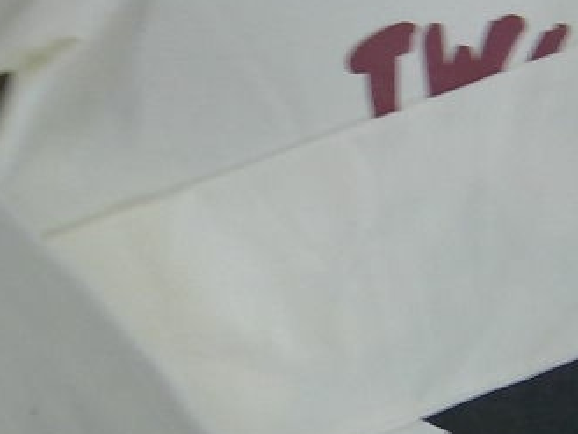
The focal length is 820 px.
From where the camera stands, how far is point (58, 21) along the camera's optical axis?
0.924ft

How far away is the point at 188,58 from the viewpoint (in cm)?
30.1

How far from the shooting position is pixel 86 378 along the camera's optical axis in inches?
7.74

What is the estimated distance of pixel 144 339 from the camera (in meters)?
0.309

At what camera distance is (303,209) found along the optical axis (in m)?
0.327

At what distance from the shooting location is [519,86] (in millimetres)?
359

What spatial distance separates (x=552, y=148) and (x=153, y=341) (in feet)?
0.641

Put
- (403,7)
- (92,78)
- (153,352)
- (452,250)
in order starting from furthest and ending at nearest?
(452,250)
(403,7)
(153,352)
(92,78)

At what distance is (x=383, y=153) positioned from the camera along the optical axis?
33.8 cm

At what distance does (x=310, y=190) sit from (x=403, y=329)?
0.251ft

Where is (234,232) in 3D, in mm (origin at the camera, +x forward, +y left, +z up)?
(317, 21, -6)

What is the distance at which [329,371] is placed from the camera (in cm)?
34.3

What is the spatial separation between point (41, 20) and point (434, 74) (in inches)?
6.25

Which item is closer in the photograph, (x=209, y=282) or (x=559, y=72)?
(x=209, y=282)

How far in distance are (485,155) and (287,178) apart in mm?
93

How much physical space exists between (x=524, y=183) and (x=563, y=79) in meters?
0.048

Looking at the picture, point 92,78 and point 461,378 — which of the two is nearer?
point 92,78

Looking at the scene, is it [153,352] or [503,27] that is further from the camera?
[503,27]

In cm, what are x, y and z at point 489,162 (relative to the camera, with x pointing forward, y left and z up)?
(35.9, -8.6, 2.3)

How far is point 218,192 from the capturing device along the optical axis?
31.2cm

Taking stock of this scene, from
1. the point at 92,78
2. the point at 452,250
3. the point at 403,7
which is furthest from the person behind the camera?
the point at 452,250

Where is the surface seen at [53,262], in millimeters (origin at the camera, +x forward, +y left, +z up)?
(203, 59, -12)

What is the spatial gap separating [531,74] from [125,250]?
7.50 inches
